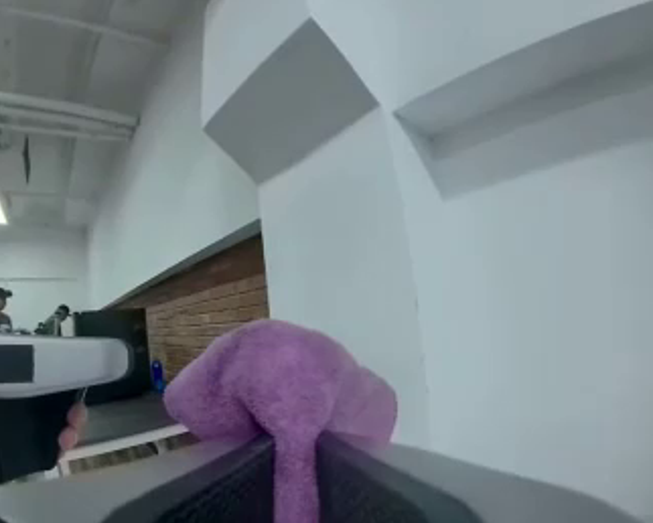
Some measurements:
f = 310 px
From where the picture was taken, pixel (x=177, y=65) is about 60.6 inches away.
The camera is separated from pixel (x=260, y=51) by 21.5 inches.
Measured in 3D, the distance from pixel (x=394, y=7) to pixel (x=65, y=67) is 103.9 inches.
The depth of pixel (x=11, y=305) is 127.9 inches.
